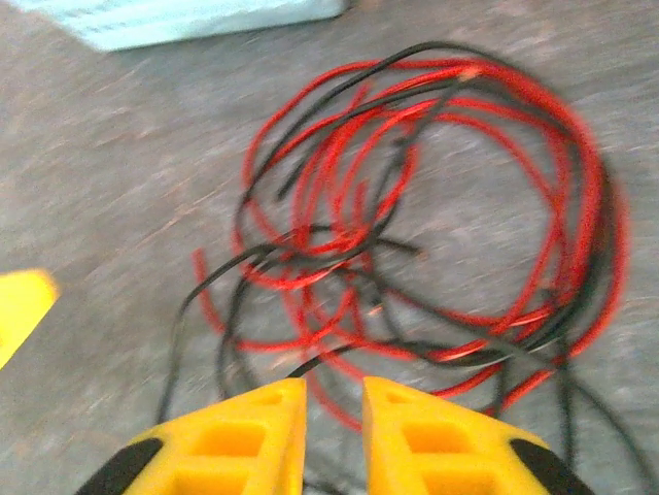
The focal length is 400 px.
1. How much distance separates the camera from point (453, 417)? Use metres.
It's about 0.071 metres away.
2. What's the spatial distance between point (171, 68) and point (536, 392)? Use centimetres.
Best guess: 26.4 centimetres.
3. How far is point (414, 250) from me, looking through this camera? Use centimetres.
It's roughly 16.5 centimetres from the lens.
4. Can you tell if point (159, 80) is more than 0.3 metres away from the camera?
no
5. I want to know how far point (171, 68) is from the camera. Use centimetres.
Depth: 25.4 centimetres.
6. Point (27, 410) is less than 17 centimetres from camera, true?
no
